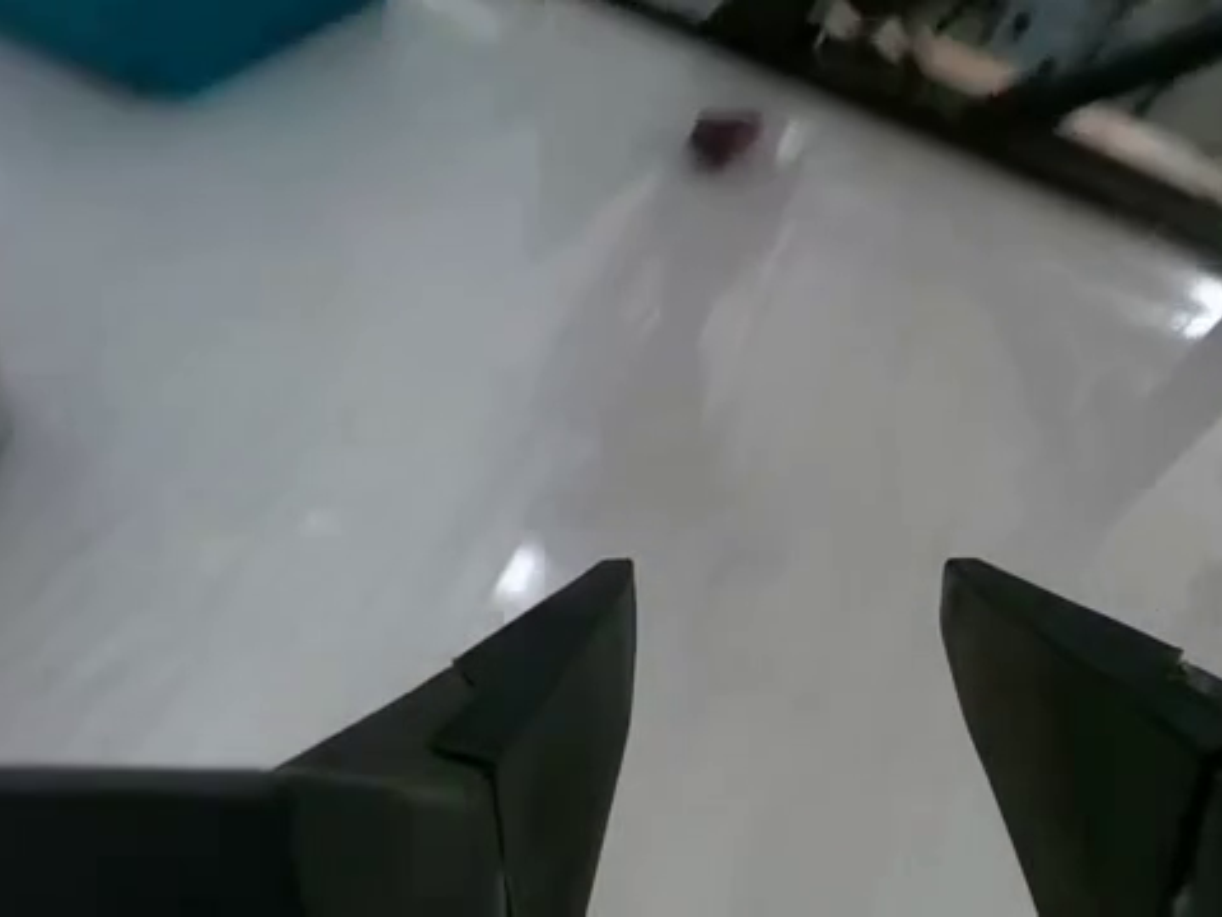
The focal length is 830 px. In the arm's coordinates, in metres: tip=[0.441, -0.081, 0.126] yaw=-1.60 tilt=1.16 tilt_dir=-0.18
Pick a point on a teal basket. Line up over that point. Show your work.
Teal basket: pixel (166, 47)
Spot straight below the gripper: (598, 893)
Gap right in the image ~ -0.201 m
Gap up in the image ~ 0.266 m
Image right, in the arm's axes = (cos(yaw), sin(yaw)) = (cos(-1.60), sin(-1.60)) = (-0.029, -1.000)
Image up, in the arm's axes = (-sin(yaw), cos(yaw)) = (1.000, -0.029)
Move = gap right * image right + gap up * image up = -0.201 * (-0.029, -1.000) + 0.266 * (1.000, -0.029) = (0.272, 0.193) m
Goal = tip + move = (0.441, -0.081) + (0.272, 0.193) = (0.713, 0.112) m
Length of the move = sqrt(0.272**2 + 0.193**2) = 0.334 m
Lined up to begin with (within 0.02 m)? 0.334 >= 0.02, so no
